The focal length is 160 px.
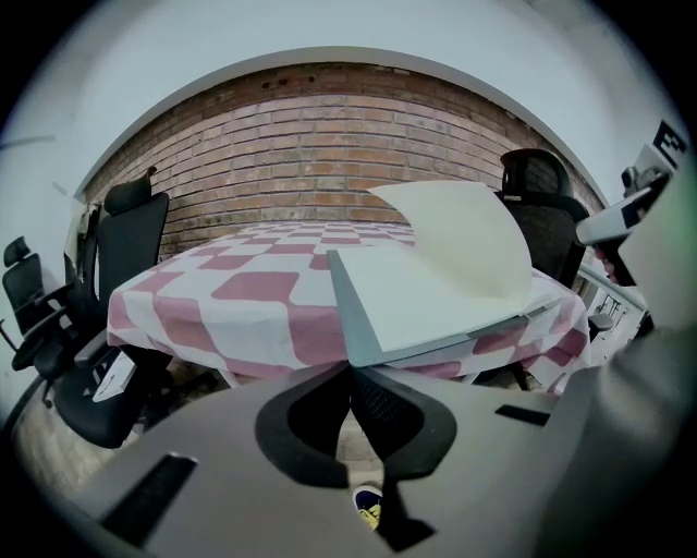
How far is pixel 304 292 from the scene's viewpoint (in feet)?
0.475

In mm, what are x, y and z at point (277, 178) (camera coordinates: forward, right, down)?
(574, -288, -415)

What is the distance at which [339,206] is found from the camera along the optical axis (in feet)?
2.079

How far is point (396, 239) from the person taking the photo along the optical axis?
0.380 metres

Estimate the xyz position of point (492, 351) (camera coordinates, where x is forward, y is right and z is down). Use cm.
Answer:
(14.4, 16.5, 8.1)

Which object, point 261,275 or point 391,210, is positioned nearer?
point 261,275

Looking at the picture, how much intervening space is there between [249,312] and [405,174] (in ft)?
2.353

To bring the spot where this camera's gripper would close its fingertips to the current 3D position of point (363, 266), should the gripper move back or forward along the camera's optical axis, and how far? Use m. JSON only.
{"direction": "forward", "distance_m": 0.087}

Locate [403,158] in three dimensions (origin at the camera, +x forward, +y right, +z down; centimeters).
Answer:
(55.2, 22.0, -48.8)

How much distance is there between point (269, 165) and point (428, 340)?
771 mm

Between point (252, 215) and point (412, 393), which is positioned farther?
point (252, 215)

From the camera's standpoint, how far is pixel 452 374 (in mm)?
149

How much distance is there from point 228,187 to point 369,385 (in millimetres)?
864

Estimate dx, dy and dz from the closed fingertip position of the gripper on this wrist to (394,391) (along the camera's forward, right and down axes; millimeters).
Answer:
(-44, 14, -2)

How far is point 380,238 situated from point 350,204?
331mm

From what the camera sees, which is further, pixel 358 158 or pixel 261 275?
pixel 358 158

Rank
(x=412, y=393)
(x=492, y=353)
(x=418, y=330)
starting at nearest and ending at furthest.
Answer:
(x=412, y=393)
(x=418, y=330)
(x=492, y=353)

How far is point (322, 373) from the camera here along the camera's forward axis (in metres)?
0.087

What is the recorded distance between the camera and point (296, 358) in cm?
13.6

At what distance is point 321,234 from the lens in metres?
0.399

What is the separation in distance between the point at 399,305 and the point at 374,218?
23.63 inches

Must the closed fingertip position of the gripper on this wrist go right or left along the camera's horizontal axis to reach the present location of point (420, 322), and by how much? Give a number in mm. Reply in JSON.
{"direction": "right", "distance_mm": 47}

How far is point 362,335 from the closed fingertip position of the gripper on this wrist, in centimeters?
1.6

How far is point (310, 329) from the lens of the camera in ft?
0.406

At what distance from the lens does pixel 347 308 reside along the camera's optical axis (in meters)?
0.128

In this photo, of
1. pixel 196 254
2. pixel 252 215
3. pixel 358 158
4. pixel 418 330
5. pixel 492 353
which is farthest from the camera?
pixel 252 215

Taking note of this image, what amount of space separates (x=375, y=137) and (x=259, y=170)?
480 millimetres
